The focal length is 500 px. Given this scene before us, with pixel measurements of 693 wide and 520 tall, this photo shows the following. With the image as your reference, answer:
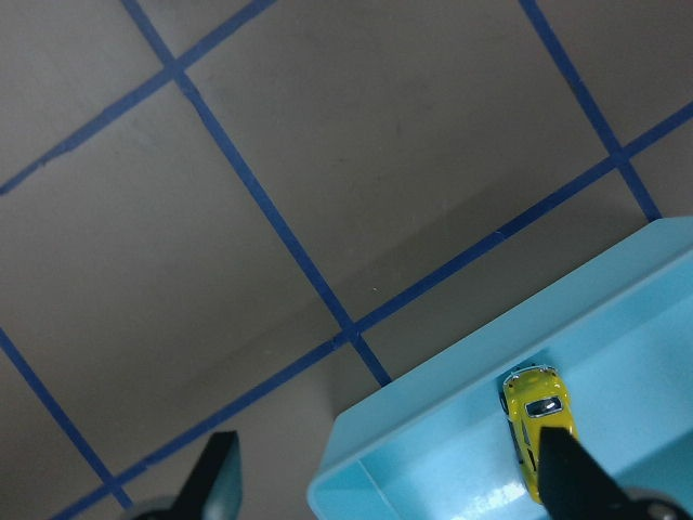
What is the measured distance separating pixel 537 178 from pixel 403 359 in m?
0.172

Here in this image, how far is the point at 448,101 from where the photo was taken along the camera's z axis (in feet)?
1.215

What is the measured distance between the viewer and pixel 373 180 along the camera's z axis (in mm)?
380

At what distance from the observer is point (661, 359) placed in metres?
0.385

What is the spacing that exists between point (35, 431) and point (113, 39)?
0.324 meters

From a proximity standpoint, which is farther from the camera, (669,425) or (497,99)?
(669,425)

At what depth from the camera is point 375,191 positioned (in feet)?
1.249

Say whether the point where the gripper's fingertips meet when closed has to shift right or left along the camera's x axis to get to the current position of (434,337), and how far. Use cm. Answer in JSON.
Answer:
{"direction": "right", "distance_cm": 5.3}

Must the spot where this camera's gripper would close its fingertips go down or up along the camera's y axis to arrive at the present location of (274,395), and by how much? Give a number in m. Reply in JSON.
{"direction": "down", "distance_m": 0.052}

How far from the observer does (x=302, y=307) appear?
1.293 ft

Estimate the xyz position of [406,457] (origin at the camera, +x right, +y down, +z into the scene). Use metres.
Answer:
(0.043, 0.161, 0.401)

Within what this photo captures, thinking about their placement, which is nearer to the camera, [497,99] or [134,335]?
[497,99]

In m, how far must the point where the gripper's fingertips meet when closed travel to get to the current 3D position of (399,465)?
0.267

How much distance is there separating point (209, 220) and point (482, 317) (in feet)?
0.738

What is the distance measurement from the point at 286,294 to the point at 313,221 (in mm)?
61

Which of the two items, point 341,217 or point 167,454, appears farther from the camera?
point 167,454

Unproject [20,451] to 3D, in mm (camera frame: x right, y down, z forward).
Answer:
(-281, 164, 419)

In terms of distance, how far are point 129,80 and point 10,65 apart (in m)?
0.094

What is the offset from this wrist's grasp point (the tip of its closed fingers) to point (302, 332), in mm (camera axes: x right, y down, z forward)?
(-51, 0, 237)

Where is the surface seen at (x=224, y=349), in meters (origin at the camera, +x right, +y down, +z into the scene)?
(-0.103, 0.074, 0.401)

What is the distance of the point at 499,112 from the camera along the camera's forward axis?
0.370 meters

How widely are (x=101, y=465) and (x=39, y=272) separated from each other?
0.168 m

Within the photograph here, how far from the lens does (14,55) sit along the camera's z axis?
0.378 metres

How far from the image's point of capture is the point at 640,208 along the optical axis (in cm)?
37.4

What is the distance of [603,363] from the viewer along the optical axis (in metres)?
0.387
